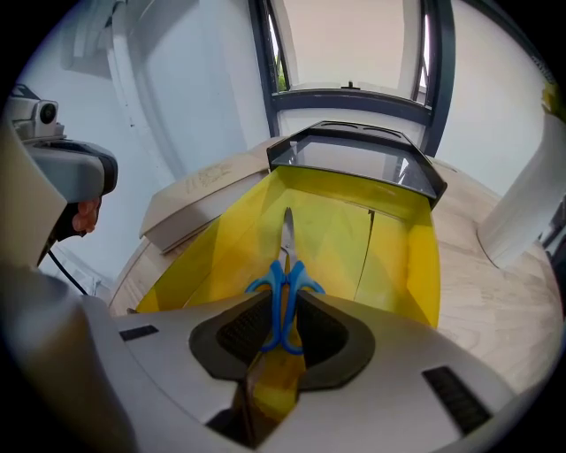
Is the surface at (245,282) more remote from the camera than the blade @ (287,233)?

no

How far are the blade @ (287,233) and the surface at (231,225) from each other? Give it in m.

about 0.064 metres

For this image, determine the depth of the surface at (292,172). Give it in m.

about 0.174 metres

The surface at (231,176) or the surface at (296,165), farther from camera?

the surface at (231,176)

